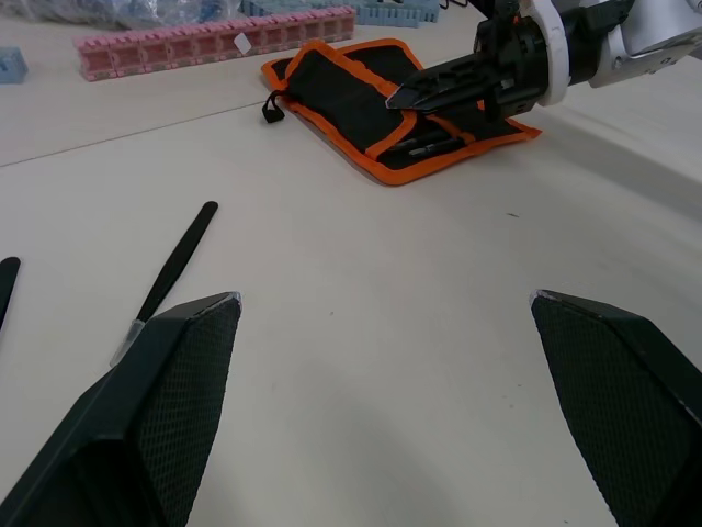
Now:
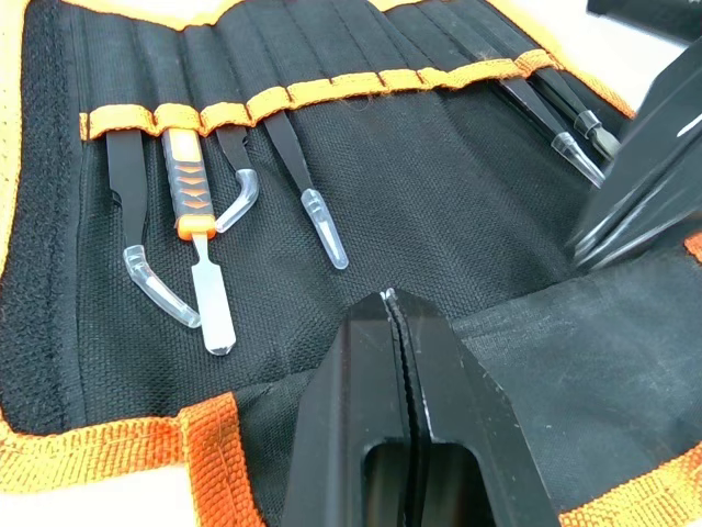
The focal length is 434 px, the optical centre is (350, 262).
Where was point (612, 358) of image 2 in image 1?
[565, 257]
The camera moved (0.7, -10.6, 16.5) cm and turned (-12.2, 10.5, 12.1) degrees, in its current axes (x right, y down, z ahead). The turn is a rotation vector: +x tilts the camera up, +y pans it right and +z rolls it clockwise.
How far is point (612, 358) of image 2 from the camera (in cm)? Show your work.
Match in image 1: (565, 257)
Lens distortion: small
Without the rotation = (565, 257) rotated by (12.2, -10.5, -12.1) degrees = (464, 131)
Parallax in y = 131 − 358 = -227 px
Pixels from centre = 131 − 262 = -131 px
Depth = (focal length × move down − pixels from centre × move ahead) / parallax = (434 × (-10.6) − (-131) × 16.5) / (-227) = (-4600.4 − (-2161.5)) / (-227) = -2438.9 / (-227) = 10.7 cm
